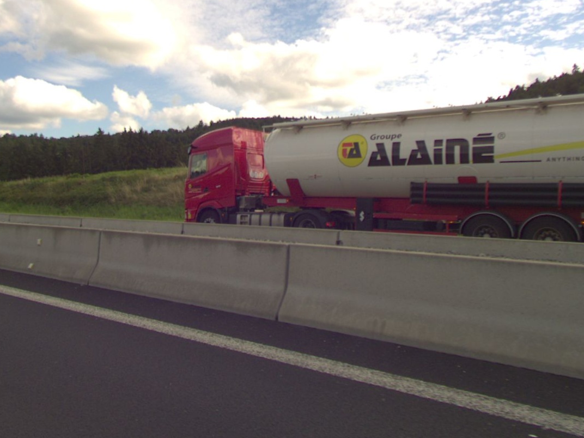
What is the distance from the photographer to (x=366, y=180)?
15305 millimetres

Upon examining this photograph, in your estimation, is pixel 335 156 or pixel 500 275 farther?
pixel 335 156

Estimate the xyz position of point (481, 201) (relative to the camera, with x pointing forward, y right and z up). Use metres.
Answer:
(13.99, 4.64, 0.44)

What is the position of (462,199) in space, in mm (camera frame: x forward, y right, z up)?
(14212, 4260, 499)

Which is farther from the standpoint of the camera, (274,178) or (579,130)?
(274,178)

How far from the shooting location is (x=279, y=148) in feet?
55.9

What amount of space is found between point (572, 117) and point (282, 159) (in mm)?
7907

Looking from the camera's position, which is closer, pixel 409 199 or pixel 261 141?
pixel 409 199

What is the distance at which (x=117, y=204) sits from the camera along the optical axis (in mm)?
38148

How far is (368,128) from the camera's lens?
15.4m

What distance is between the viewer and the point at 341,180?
1569 cm

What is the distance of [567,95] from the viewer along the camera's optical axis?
1247cm

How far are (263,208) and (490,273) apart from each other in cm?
1251

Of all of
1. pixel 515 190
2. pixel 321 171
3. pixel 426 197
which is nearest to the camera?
pixel 515 190

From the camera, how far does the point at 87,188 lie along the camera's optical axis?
42642mm

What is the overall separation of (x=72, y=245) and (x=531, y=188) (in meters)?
10.1

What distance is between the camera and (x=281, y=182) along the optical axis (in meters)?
16.9

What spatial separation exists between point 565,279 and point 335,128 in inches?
468

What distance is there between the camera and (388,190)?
1514 centimetres

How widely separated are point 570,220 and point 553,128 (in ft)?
6.62

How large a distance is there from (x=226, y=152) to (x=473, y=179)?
8155 mm

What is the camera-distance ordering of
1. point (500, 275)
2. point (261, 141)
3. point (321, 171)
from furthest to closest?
point (261, 141)
point (321, 171)
point (500, 275)

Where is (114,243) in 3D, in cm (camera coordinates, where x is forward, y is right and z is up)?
(788, -264, -35)
